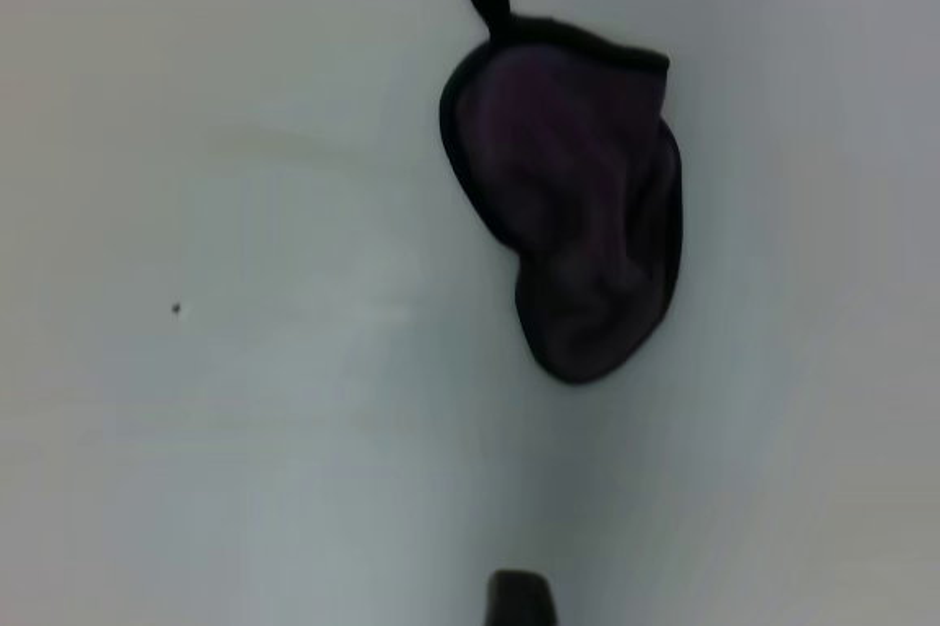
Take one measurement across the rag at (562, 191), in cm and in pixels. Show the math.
Real size ≈ 16.9 cm
Edges: (555, 21), (571, 383)
Size in the image = √((571 − 555)² + (383 − 21)²) = 362 px
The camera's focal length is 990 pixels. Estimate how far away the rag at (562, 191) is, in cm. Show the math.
Depth = focal length × real size / size in the image = 990 × 16.9 / 362 = 46.2 cm
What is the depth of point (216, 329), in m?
0.475
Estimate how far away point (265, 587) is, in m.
0.489
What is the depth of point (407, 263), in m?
0.475
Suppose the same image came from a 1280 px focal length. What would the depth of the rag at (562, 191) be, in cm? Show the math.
Depth = focal length × real size / size in the image = 1280 × 16.9 / 362 = 59.8 cm
